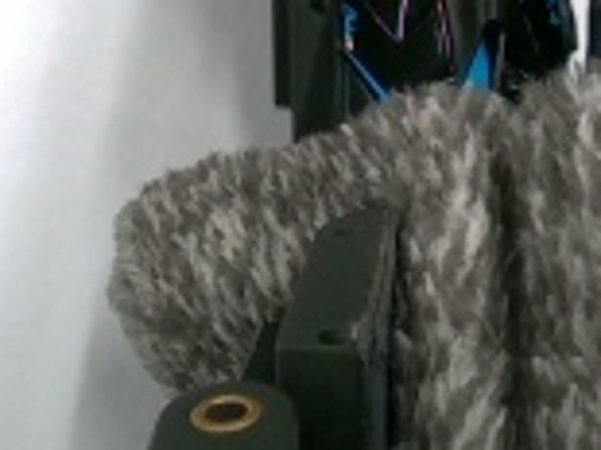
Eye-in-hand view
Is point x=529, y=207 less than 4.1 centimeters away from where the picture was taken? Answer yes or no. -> no
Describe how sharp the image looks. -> Slightly blurry and soft
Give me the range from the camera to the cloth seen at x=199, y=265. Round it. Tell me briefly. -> Close to 10 centimeters.
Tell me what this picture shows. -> A grey, furry item sits by dark gripper parts against a pale background, with something shiny, black and blue behind it.
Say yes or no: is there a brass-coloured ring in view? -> Yes
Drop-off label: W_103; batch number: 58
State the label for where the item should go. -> W_103
